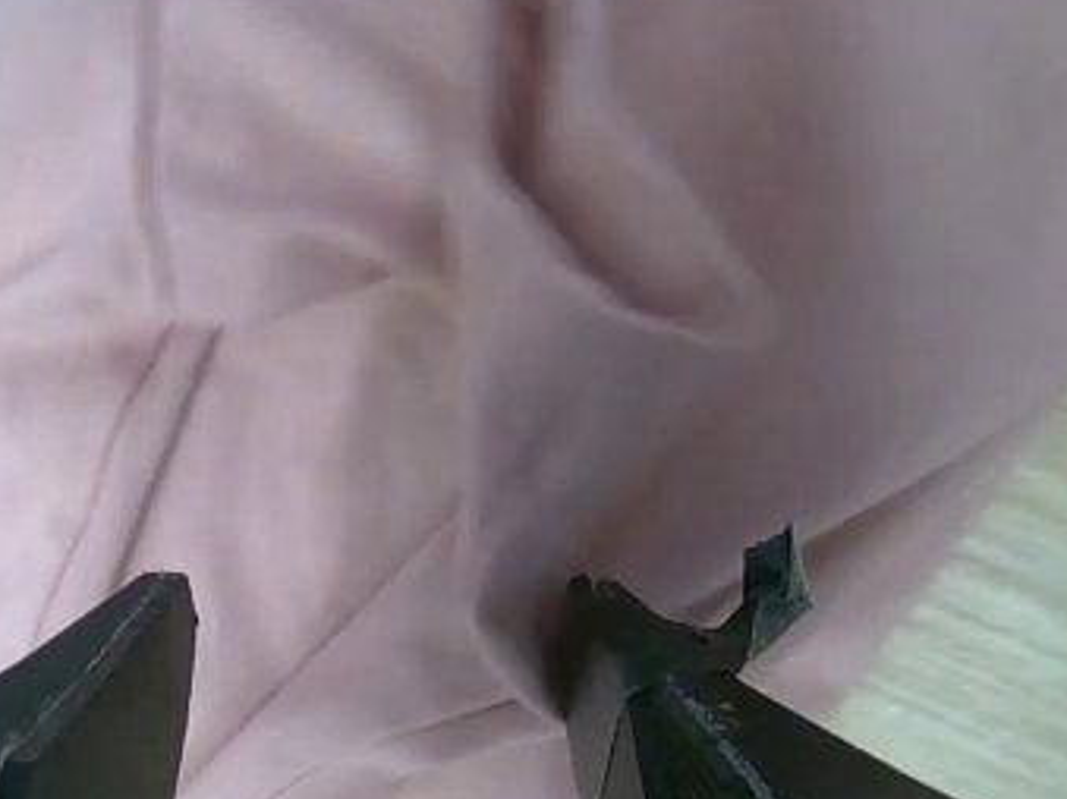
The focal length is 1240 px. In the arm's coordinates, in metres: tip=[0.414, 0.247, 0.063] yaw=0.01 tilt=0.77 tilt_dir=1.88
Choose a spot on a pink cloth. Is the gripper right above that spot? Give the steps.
Pink cloth: pixel (385, 168)
Where the gripper would land: (451, 538)
Gap right in the picture ≈ -0.007 m
Gap up in the picture ≈ 0.055 m
Picture right, in the arm's axes = (cos(yaw), sin(yaw)) = (cos(0.01), sin(0.01)) = (1.000, 0.010)
Picture up, in the arm's axes = (-sin(yaw), cos(yaw)) = (-0.010, 1.000)
Move = gap right × picture right + gap up × picture up = -0.007 × (1.000, 0.010) + 0.055 × (-0.010, 1.000) = (-0.008, 0.055) m
Target = tip + move = (0.414, 0.247) + (-0.008, 0.055) = (0.406, 0.302) m
Distance to move = √((-0.008)² + 0.055²) = 0.056 m
Lined up (within 0.02 m)? 0.056 ≥ 0.02, so no
